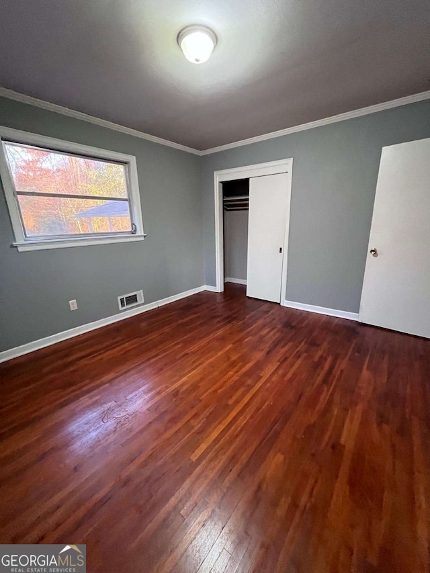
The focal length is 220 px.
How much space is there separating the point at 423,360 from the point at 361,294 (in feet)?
3.20

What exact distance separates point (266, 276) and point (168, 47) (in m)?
2.97

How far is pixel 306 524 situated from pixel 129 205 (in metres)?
3.59

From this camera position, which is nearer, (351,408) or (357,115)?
(351,408)

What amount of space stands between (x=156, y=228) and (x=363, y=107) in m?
3.02

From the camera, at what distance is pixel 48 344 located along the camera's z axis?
259 centimetres

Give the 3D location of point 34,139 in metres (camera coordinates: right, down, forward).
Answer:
(-1.83, -1.49, 2.27)

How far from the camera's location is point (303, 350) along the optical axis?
7.93ft

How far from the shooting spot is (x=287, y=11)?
53.4 inches

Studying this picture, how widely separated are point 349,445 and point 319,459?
0.24 meters

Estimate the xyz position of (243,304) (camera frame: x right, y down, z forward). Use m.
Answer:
(0.49, 0.31, 3.81)

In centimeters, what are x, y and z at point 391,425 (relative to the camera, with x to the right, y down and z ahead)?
(120, 95, 153)

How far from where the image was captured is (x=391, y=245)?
2.62 metres

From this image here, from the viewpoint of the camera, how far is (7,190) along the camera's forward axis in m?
2.17

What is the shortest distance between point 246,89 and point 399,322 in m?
3.07

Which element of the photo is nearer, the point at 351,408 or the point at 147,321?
the point at 351,408

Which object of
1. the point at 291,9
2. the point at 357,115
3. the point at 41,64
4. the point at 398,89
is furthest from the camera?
the point at 357,115

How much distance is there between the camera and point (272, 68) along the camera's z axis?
1.85 m

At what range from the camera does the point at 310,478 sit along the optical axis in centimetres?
121

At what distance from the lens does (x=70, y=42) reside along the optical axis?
1548 millimetres

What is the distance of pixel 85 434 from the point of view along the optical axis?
1511 mm

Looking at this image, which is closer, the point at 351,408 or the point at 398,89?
the point at 351,408

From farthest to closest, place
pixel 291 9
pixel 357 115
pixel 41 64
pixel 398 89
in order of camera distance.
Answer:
pixel 357 115, pixel 398 89, pixel 41 64, pixel 291 9
